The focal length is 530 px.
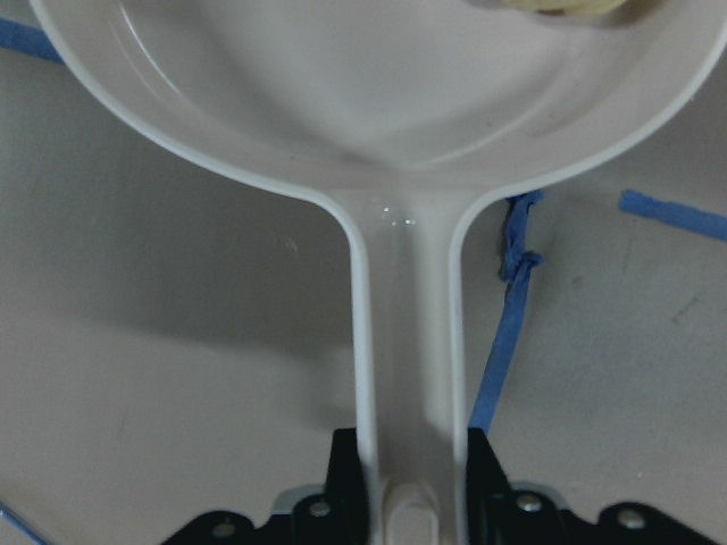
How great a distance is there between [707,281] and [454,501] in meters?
0.165

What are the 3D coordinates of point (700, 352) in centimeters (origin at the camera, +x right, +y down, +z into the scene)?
(15.1, 3.5, 23.7)

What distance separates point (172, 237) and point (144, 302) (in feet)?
0.097

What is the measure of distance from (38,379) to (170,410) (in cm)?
5.6

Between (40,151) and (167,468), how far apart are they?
0.461 feet

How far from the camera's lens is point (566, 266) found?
0.741 ft

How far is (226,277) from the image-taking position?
8.53 inches

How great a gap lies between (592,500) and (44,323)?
254 millimetres

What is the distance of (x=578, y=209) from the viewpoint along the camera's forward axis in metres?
0.222

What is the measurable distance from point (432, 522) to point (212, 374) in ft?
0.388

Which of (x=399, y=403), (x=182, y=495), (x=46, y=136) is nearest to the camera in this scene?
(x=399, y=403)

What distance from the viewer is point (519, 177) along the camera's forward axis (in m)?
0.174

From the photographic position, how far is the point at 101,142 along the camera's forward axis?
20.4cm

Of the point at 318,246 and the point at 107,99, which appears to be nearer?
the point at 107,99

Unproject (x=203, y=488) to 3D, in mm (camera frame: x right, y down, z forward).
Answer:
(-72, 95, 232)

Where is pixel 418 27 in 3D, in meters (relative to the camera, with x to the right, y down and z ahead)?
(0.021, -0.099, 0.211)

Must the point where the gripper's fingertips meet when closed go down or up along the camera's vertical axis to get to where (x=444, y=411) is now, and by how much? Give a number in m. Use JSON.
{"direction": "up", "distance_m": 0.019}

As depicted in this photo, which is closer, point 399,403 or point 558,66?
point 399,403

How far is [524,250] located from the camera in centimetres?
22.3

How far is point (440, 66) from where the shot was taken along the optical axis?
0.215 m

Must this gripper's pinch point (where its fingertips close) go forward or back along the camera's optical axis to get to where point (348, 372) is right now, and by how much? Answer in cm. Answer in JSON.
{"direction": "forward", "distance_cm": 6.7}

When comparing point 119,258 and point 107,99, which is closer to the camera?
point 107,99

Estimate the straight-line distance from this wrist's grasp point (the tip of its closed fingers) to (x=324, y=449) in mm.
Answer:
81

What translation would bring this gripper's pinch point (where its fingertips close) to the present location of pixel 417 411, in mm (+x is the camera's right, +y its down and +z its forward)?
(2, -18, -10)

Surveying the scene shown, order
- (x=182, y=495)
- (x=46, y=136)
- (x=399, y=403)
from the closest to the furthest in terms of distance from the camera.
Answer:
(x=399, y=403), (x=46, y=136), (x=182, y=495)

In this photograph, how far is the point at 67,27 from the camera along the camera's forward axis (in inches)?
6.31

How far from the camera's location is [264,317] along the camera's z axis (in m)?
0.221
